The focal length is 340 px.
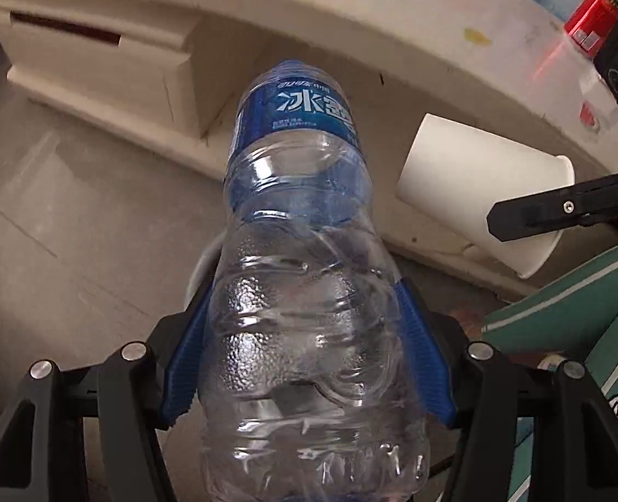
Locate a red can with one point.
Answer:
(593, 20)

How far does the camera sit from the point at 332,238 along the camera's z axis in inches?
4.14

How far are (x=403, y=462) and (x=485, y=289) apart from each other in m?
0.686

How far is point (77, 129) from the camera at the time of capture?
0.575 metres

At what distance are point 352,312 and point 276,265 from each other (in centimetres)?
2.5

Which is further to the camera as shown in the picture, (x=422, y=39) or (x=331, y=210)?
(x=422, y=39)

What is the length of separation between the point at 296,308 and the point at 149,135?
548mm

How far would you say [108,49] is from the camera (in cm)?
35.4

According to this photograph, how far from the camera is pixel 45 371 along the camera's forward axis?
0.064m

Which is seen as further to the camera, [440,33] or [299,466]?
[440,33]

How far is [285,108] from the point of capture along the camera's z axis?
13.6 cm

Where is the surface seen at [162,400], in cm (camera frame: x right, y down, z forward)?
(-3.3, 3.5, 6.7)

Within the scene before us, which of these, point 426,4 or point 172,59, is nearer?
point 426,4

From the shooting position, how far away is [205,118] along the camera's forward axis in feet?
1.639

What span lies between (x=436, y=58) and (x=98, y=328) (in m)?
0.627

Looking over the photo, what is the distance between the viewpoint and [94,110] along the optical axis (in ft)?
1.658

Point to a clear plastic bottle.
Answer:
(302, 302)

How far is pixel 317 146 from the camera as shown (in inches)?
4.94

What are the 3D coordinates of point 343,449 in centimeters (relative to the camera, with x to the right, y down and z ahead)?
(0.8, 4.8, 7.1)

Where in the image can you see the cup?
[483,187]
